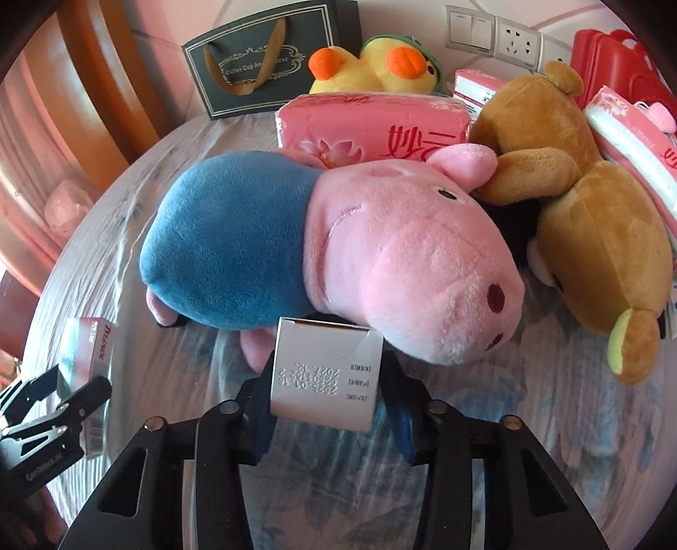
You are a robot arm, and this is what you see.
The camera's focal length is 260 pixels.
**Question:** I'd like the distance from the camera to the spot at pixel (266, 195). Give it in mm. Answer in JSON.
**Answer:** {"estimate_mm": 95}

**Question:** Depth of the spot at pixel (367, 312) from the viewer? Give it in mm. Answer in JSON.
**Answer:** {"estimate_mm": 77}

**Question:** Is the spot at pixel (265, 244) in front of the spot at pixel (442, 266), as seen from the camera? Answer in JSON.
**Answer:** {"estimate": false}

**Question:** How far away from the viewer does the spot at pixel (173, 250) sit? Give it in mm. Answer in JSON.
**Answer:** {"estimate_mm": 90}

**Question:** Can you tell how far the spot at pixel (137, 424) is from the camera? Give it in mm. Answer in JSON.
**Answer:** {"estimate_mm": 129}

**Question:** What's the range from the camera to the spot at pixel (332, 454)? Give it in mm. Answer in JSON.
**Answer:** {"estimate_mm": 115}

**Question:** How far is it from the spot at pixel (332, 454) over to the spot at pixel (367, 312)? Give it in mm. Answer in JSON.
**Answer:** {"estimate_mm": 87}

